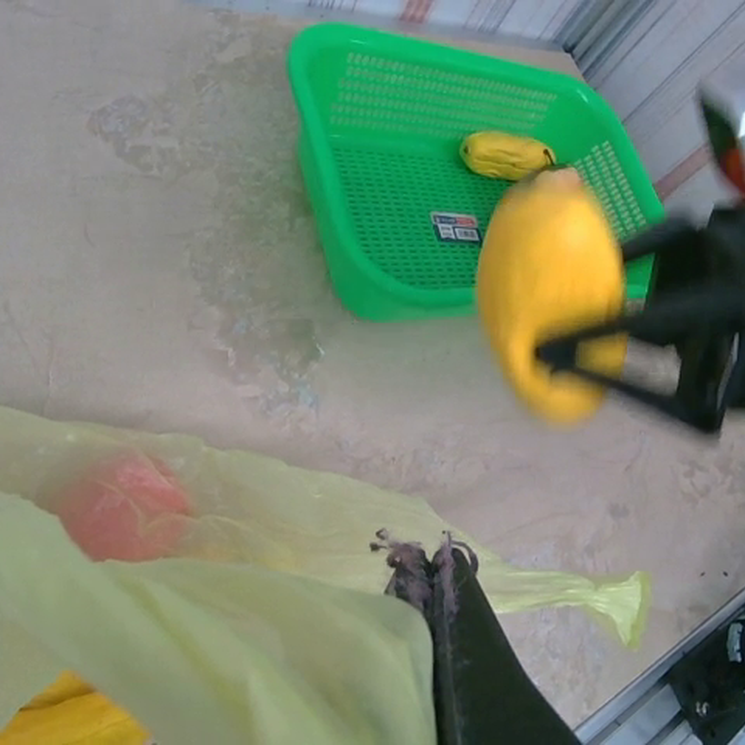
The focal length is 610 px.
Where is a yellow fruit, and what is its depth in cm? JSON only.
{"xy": [550, 275], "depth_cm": 22.6}
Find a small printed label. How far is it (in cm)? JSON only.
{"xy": [453, 228], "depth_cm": 59.6}
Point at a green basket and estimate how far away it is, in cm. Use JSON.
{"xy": [388, 104], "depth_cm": 56.6}
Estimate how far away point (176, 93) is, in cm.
51.3
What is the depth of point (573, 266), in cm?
22.4
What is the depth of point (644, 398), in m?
0.237
